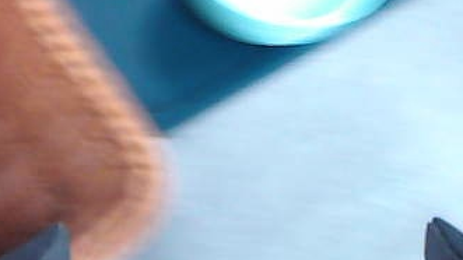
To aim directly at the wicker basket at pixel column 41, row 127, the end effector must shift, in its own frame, down.
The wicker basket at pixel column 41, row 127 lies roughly 21 centimeters from the fingertips.
